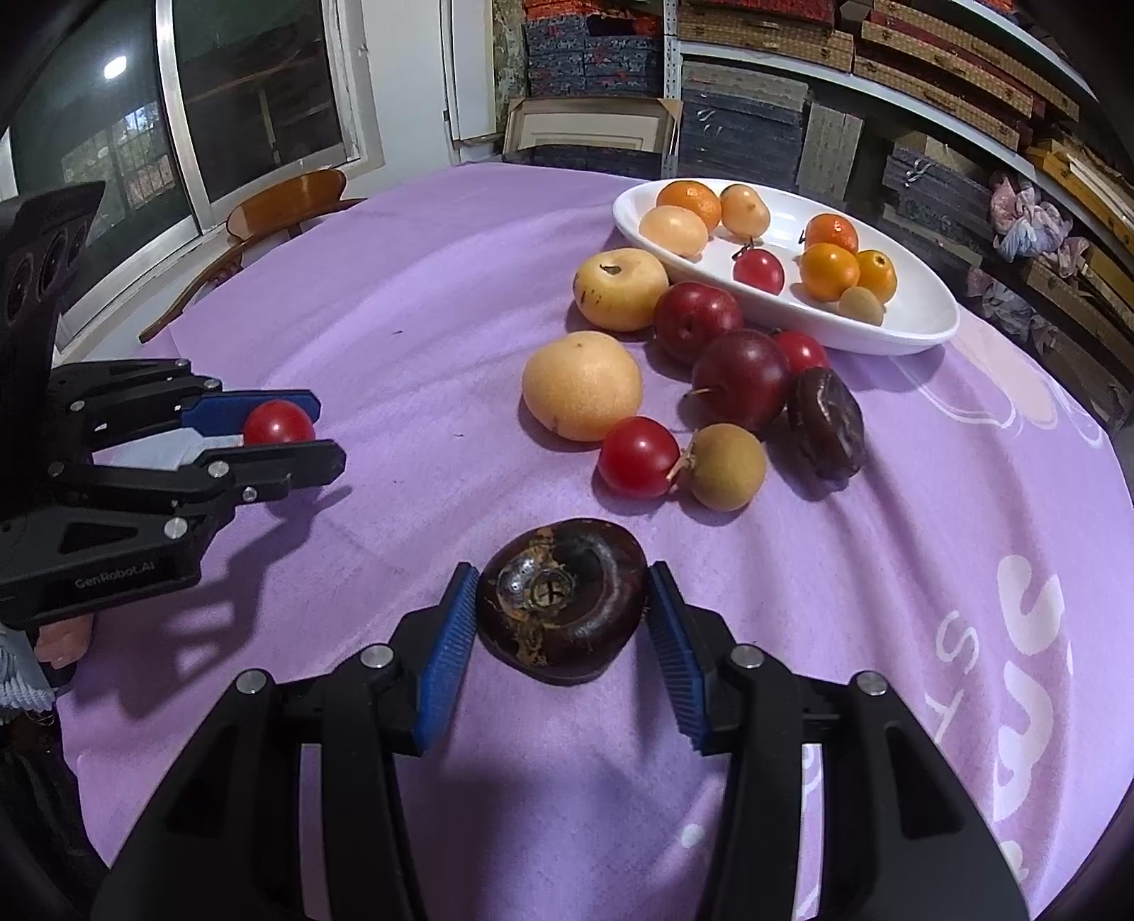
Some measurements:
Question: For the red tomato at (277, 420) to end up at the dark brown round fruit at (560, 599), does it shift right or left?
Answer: Right.

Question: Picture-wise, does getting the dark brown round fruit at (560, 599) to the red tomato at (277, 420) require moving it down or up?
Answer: Up.

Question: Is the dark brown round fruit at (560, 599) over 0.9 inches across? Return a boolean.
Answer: True

